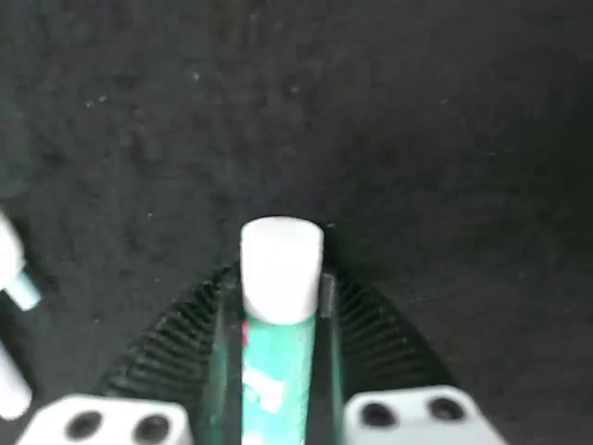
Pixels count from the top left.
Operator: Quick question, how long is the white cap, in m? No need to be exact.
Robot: 0.03 m
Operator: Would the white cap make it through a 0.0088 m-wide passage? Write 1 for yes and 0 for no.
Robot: 0
